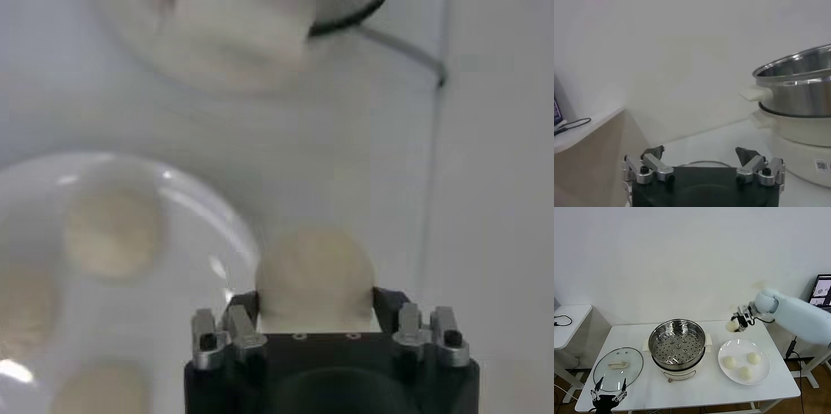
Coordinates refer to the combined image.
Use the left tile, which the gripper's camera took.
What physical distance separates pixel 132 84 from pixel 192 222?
142 millimetres

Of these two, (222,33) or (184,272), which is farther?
(184,272)

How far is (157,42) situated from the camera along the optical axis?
1.210 feet

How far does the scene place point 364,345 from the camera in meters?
0.153

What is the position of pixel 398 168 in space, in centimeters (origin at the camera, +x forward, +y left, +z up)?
(44.8, -15.0, 4.6)

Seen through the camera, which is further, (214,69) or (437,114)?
(437,114)

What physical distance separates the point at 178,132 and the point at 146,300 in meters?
0.162

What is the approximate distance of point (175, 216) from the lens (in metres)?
0.354

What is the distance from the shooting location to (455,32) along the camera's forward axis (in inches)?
19.37

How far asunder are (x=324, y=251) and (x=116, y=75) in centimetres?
26.6

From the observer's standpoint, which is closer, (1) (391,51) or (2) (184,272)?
(2) (184,272)

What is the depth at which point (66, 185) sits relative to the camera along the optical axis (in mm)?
324

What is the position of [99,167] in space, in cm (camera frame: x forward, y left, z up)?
(32.9, 15.2, 3.4)

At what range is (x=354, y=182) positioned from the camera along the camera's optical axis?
42.8cm

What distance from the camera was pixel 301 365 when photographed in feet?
0.476

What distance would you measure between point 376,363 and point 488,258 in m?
0.352

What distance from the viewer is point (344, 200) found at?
42.2 cm
